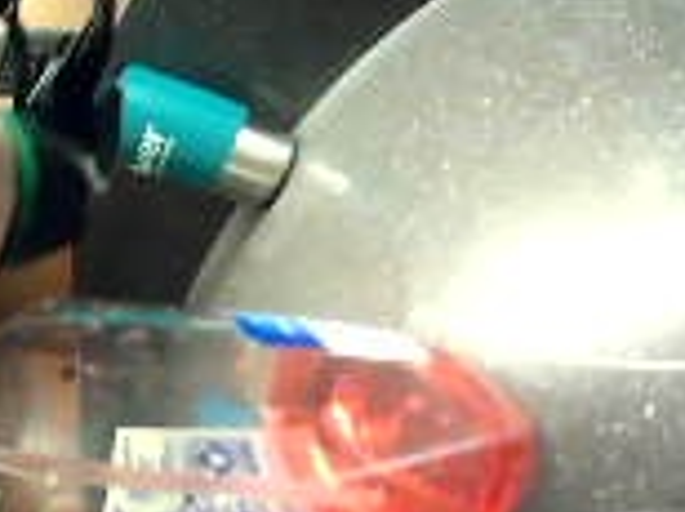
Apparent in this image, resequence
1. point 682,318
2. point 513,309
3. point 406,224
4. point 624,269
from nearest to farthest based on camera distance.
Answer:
point 682,318
point 624,269
point 513,309
point 406,224

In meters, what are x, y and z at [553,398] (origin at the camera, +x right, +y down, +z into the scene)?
(0.075, 0.049, 0.107)

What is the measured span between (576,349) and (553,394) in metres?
0.02

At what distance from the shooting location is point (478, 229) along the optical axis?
16.2cm

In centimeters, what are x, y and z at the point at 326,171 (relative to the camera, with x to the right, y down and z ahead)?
(-1.4, -6.9, 29.9)

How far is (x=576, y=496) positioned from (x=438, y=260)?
0.12m

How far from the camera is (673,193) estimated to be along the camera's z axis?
95mm

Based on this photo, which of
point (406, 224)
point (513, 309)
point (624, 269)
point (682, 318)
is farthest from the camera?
point (406, 224)

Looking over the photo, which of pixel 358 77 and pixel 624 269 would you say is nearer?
pixel 624 269

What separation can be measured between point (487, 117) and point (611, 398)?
0.502 ft

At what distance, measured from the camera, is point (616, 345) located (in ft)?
0.32

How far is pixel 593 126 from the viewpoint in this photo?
0.426 feet

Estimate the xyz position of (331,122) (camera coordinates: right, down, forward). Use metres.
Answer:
(-0.014, -0.121, 0.323)

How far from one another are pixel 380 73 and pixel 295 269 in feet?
0.57

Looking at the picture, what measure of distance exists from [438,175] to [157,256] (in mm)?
443

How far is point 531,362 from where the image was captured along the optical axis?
12.0 centimetres

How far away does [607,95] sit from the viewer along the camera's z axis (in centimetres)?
12.8

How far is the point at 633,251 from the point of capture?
10.3 cm

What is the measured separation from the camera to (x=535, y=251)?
0.14m

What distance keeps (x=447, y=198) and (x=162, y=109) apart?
24.6cm

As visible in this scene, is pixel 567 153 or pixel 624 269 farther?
pixel 567 153

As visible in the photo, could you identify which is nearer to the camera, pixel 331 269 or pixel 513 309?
pixel 513 309

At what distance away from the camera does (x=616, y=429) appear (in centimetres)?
8.6
